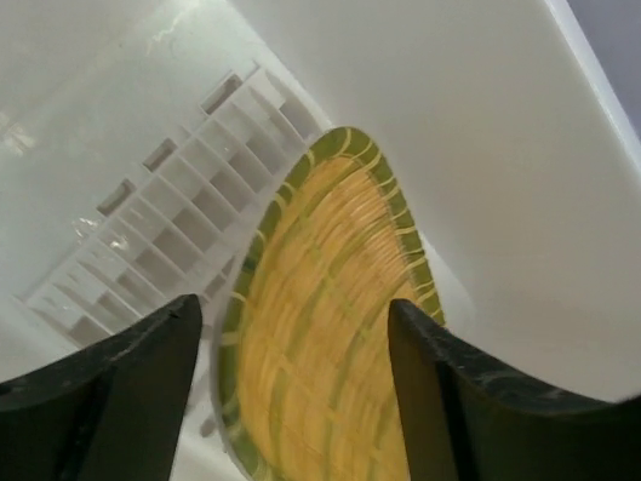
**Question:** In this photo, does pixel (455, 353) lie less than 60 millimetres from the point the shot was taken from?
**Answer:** no

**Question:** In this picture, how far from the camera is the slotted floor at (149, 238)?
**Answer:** approximately 245 millimetres

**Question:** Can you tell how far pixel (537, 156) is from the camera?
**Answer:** approximately 220 millimetres

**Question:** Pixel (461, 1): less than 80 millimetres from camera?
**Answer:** no

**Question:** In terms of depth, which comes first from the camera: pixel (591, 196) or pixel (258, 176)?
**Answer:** pixel (591, 196)

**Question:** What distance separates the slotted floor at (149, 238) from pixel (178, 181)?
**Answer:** approximately 34 millimetres

